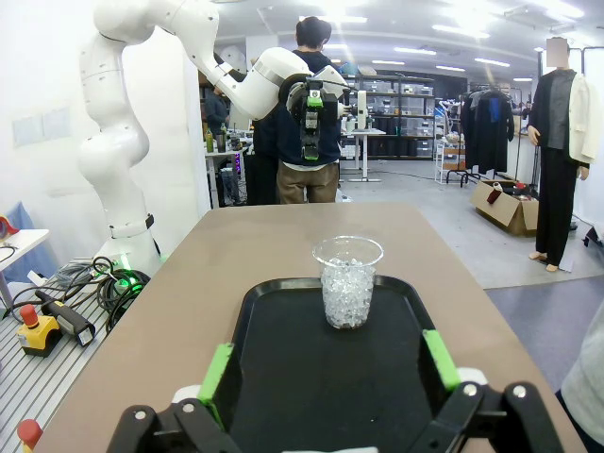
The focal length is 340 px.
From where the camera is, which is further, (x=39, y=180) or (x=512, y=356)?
(x=39, y=180)

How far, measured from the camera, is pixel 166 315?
19.10 inches

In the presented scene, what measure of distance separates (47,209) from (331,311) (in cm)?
231.5

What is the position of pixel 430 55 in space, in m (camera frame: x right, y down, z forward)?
(2.360, -3.193, 5.144)

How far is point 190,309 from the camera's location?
500 mm

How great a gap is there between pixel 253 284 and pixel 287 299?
0.081m

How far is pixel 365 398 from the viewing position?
32.2 centimetres

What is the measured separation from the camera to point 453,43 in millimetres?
4922

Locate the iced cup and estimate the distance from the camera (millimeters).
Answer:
(347, 280), 391 millimeters

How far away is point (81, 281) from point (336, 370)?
705 mm

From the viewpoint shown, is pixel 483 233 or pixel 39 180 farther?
pixel 483 233

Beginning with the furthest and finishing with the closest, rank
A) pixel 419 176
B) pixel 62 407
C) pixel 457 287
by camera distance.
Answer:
pixel 419 176
pixel 457 287
pixel 62 407

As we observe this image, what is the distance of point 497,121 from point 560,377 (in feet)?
10.224

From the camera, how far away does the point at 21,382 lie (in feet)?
1.524

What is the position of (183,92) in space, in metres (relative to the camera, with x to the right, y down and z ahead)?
(-0.595, -0.764, 1.649)

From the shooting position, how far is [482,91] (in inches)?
131.92

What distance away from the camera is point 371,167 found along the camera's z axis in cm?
548.6

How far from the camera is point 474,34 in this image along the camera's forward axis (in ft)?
13.950
